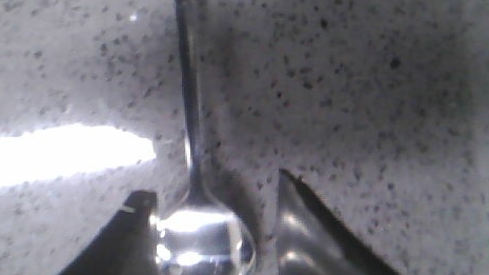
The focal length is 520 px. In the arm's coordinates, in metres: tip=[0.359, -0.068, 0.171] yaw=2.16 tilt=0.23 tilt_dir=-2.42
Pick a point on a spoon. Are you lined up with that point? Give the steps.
Spoon: pixel (205, 254)
Going straight down, the gripper lands at: (226, 154)
Offset right in the image ~ -0.008 m
Offset up in the image ~ -0.035 m
Image right, in the arm's axes = (cos(yaw), sin(yaw)) = (cos(2.16), sin(2.16)) = (-0.556, 0.831)
Image up, in the arm's axes = (-sin(yaw), cos(yaw)) = (-0.831, -0.556)
Move = offset right * image right + offset up * image up = -0.008 * (-0.556, 0.831) + (-0.035) * (-0.831, -0.556) = (0.034, 0.013) m
Goal = tip + move = (0.359, -0.068) + (0.034, 0.013) = (0.393, -0.055) m
Distance to move = sqrt(0.034**2 + 0.013**2) = 0.036 m
Lined up (within 0.02 m)? 0.036 >= 0.02, so no
